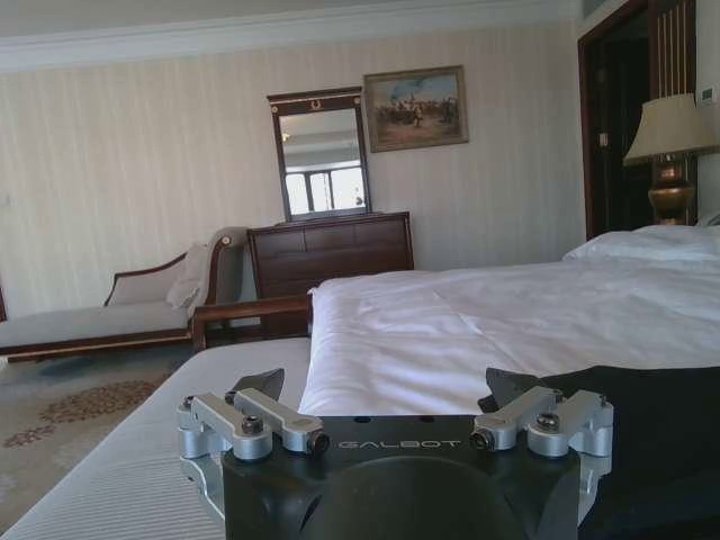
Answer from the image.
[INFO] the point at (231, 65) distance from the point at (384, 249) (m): 1.89
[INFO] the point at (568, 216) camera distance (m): 3.73
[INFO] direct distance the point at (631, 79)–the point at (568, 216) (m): 1.12
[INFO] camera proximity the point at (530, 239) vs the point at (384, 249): point at (384, 249)
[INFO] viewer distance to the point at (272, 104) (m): 3.42
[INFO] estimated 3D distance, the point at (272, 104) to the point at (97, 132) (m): 1.41
